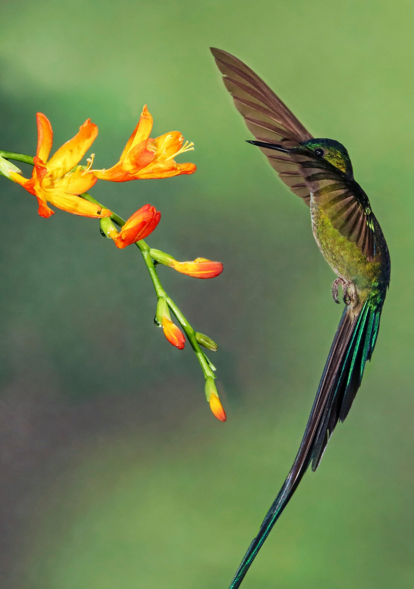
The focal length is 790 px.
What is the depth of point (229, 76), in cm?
29.4
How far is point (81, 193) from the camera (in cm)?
23.0
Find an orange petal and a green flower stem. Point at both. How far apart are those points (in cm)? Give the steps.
Orange petal: at (77, 205), depth ≈ 23.2 cm
Green flower stem: at (150, 269), depth ≈ 24.9 cm
Offset in the image plane ≈ 2.7 cm
Depth offset = 24.9 - 23.2 = 1.7 cm
Distance = √(offset in the image plane² + depth offset²) = √(2.7² + 1.7²) = 3.2 cm
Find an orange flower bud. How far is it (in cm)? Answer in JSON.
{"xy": [198, 268], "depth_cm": 25.5}
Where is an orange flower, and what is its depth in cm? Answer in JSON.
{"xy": [62, 172], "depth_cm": 23.4}
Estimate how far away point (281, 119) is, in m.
0.309
